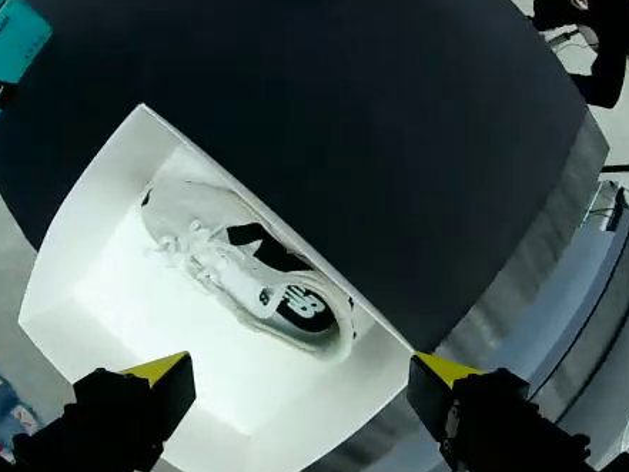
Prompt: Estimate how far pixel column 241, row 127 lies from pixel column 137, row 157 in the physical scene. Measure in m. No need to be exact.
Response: about 0.14 meters

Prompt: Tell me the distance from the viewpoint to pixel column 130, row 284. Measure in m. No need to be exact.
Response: about 0.37 meters

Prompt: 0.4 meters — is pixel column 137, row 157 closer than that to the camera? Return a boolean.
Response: true

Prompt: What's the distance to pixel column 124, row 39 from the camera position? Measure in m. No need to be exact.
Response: about 0.33 meters

